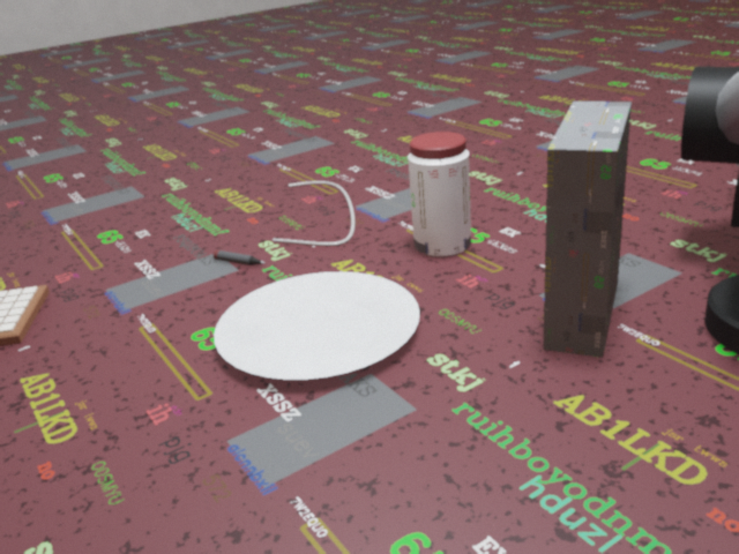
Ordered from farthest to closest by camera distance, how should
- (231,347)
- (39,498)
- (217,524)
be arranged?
(231,347) > (39,498) > (217,524)

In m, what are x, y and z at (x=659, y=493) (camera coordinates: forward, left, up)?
(0.560, -0.225, -0.168)

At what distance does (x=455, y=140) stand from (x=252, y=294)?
0.32m

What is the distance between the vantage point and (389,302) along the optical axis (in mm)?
842

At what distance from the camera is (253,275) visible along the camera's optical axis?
0.97 metres

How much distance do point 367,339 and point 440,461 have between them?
20.5 cm

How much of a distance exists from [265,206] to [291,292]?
342mm

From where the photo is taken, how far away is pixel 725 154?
0.81 metres

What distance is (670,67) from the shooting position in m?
1.79

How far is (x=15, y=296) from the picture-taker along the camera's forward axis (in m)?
0.94

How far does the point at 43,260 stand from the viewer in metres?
1.08

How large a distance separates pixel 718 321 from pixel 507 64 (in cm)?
142.4

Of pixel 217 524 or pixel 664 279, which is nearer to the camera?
pixel 217 524

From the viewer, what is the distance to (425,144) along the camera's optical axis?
2.973 ft

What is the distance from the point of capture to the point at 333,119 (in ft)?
5.38

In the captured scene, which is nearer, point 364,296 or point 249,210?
point 364,296

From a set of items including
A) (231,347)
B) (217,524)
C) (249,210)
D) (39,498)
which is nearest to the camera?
(217,524)

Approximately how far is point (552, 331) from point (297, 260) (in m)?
0.40

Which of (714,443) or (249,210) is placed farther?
(249,210)

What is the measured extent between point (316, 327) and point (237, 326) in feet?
0.30

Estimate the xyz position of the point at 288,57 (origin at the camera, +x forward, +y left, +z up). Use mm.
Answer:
(2402, 271, 732)

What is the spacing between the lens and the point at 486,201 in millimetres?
1122

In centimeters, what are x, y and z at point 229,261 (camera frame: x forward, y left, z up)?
(100.5, 19.5, 2.2)
